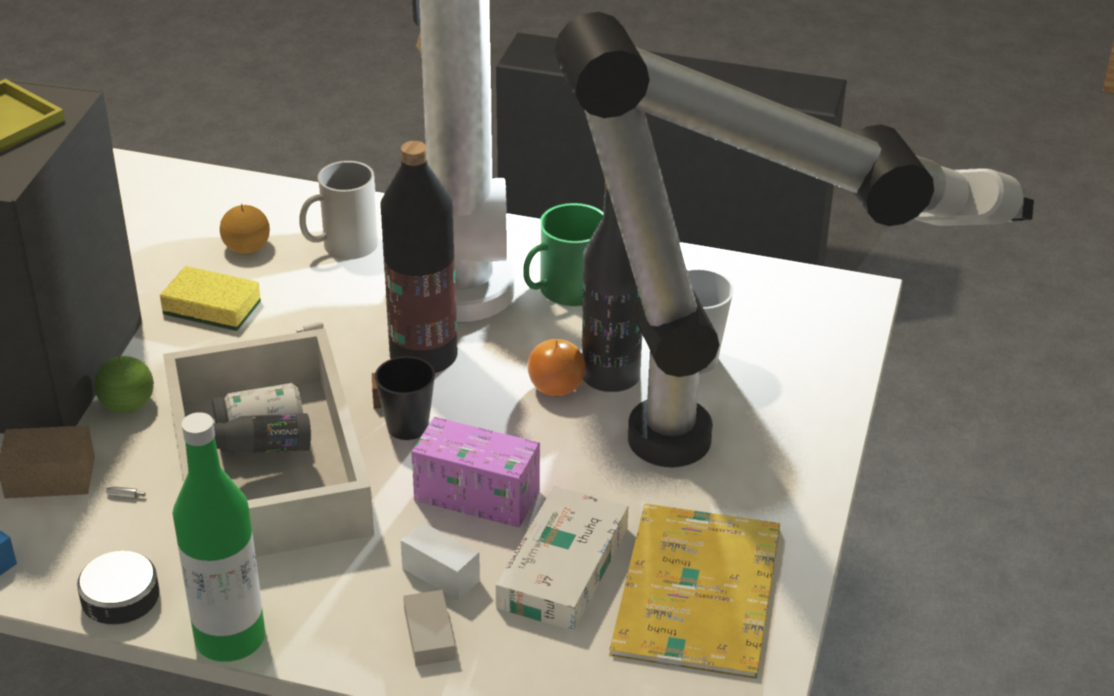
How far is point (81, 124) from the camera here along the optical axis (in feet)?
6.900

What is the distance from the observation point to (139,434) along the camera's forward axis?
2190mm

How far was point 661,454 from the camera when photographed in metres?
2.135

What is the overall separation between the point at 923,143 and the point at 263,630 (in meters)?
2.749

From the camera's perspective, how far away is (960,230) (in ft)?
13.090

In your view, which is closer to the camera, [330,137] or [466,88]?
[466,88]

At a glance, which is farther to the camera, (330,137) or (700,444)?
(330,137)

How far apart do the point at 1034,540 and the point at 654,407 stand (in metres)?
1.350

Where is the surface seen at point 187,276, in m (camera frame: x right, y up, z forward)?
(-0.491, 0.096, 2.392)

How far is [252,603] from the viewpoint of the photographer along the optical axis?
1878 millimetres

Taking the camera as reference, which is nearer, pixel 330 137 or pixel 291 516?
pixel 291 516

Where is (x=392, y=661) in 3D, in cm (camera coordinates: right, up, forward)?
(-17.4, -33.3, 190.6)

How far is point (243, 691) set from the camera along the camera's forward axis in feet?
9.624

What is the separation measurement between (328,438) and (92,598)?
373 millimetres

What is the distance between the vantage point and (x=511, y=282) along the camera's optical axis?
2387 mm

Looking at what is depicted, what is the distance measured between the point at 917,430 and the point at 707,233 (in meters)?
0.569

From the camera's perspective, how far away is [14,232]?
6.521 feet

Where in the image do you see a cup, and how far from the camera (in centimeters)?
(406, 395), 212.8 centimeters
